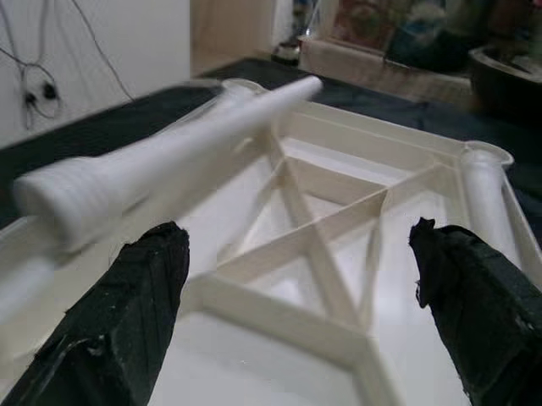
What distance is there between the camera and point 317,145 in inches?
15.69

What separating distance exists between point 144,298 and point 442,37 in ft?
3.505

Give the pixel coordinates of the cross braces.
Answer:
(296, 211)

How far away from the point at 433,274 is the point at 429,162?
12.46 inches

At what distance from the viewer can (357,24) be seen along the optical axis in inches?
37.42

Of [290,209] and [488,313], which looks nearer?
[488,313]

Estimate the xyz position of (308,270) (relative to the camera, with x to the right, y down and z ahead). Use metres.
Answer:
(0.026, 0.049, 0.234)

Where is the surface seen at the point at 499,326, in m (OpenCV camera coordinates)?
(0.044, 0.025, 0.065)

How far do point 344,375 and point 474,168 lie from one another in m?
0.260

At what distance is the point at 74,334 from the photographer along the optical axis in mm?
58

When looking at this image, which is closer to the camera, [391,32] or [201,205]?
[201,205]

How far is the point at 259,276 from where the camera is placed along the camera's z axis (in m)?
0.227

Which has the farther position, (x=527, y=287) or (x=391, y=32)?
(x=391, y=32)

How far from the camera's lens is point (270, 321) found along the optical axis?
0.634 ft

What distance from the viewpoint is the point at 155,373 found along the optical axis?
7.7 cm

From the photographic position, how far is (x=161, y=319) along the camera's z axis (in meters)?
0.081

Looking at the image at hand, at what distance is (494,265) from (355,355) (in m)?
0.126

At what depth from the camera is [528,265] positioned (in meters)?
0.235
